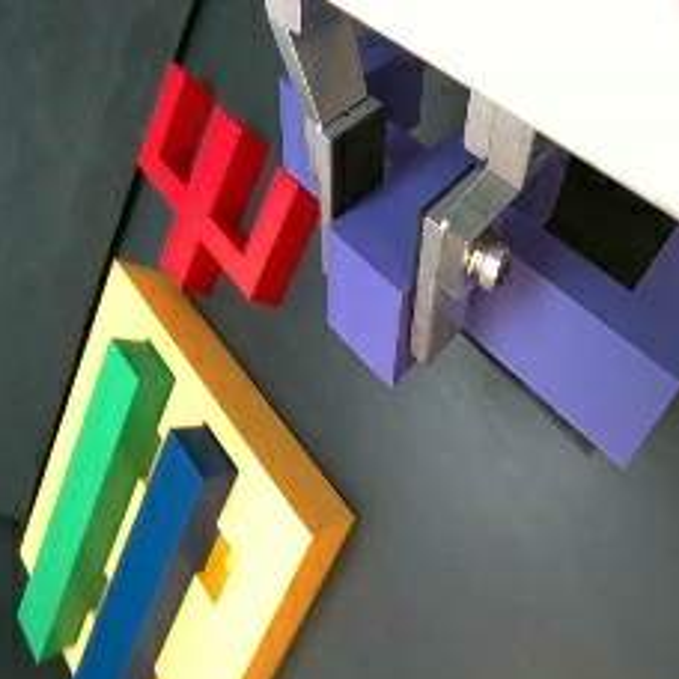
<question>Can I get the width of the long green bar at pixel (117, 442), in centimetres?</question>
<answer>Something like 4 cm.</answer>
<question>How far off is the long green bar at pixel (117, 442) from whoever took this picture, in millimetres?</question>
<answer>Roughly 309 mm from the viewpoint.</answer>
